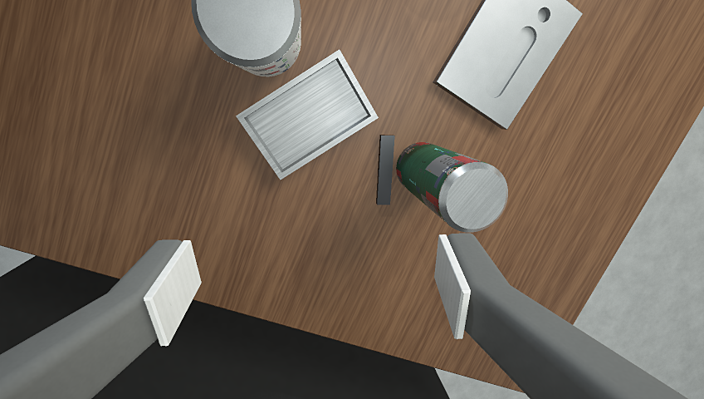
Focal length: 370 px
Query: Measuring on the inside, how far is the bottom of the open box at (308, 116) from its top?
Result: approximately 1.9 centimetres
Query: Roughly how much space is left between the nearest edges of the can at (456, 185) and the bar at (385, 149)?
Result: approximately 0.4 centimetres
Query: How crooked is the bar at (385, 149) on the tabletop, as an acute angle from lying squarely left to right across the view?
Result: approximately 88°
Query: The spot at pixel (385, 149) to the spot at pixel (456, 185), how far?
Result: approximately 13.0 centimetres
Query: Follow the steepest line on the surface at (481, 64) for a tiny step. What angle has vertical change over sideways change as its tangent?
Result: approximately 0°
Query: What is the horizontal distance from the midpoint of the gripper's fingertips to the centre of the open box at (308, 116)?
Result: approximately 2.8 centimetres
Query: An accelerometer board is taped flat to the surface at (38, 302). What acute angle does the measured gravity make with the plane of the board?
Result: approximately 0°
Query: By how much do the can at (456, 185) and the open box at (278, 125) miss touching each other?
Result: approximately 4.6 centimetres
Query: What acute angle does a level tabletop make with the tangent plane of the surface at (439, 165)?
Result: approximately 90°
